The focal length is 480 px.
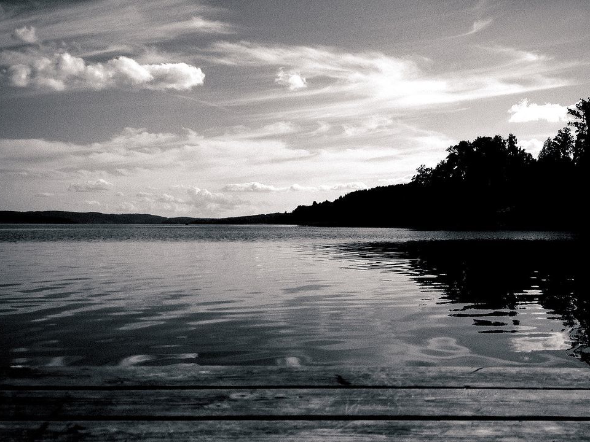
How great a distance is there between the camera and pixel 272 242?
65.4 metres

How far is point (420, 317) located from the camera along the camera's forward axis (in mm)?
12974

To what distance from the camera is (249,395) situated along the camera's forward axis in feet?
12.6

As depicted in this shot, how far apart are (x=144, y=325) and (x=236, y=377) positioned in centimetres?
892

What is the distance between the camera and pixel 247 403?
3.72 m

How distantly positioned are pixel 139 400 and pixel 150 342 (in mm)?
7106

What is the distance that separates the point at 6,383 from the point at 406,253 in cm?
3752

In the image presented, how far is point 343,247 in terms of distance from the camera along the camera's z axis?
5099 cm

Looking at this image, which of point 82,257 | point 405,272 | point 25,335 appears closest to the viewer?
point 25,335

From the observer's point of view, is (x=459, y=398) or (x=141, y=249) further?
(x=141, y=249)

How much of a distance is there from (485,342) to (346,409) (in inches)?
300

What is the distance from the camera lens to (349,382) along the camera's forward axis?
4.03 meters

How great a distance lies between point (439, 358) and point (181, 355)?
16.2 ft

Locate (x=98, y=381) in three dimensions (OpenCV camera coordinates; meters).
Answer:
(-1.67, 1.37, 4.18)

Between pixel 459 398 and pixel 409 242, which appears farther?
pixel 409 242

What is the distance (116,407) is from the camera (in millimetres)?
3717

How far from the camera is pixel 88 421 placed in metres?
3.53

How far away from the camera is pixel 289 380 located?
161 inches

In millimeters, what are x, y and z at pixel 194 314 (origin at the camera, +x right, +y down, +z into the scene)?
(-2802, 2633, 13635)

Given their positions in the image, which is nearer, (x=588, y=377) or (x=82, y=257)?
(x=588, y=377)

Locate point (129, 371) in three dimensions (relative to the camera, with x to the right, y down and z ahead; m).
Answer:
(-1.48, 1.36, 4.41)

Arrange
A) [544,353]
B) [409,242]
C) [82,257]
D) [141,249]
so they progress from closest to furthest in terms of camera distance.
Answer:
[544,353]
[82,257]
[141,249]
[409,242]

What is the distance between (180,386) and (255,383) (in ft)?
2.04
